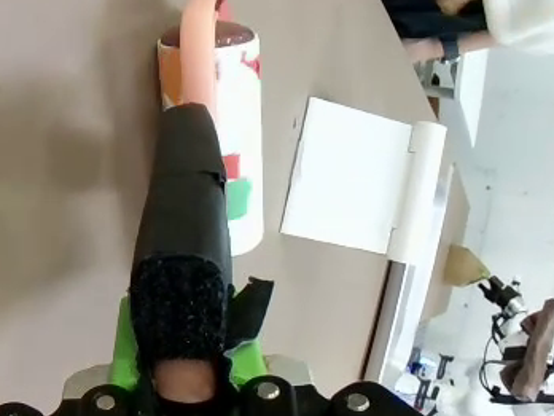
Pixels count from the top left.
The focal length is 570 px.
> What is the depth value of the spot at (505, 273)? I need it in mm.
Depth: 3985 mm.
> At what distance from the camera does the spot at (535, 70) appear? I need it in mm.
Close to 4113 mm.
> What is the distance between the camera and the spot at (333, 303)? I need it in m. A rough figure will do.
Roughly 0.59 m.
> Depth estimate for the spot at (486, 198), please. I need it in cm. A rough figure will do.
The depth is 414 cm.
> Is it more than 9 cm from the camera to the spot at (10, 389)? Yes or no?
yes
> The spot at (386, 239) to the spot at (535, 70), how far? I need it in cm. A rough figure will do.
430 cm or so.
